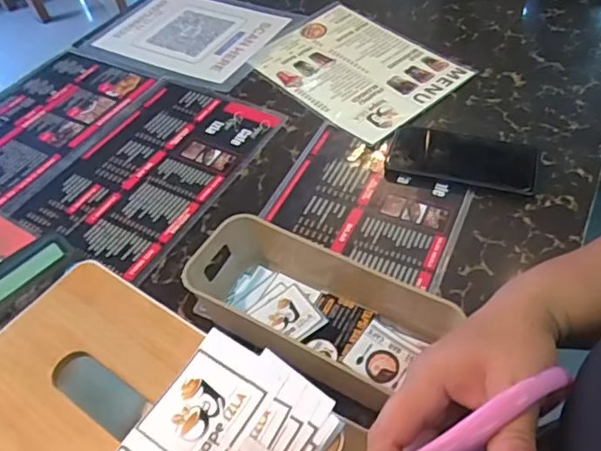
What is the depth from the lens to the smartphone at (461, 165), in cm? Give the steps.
Opposite edges: (389, 147), (536, 171)
True span across the view: about 17.5 cm
Span in the image = sqrt((536 - 389)^2 + (171 - 147)^2) = 149 px
Focal length: about 550 px
Depth = focal length * true span / span in the image = 550 * 17.5 / 149 = 64.6 cm
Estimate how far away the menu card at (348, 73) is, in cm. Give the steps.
Opposite edges: (250, 60), (474, 74)
True span across the view: about 33.2 cm
Span in the image = sqrt((474 - 250)^2 + (74 - 60)^2) = 224 px
Depth = focal length * true span / span in the image = 550 * 33.2 / 224 = 81.5 cm
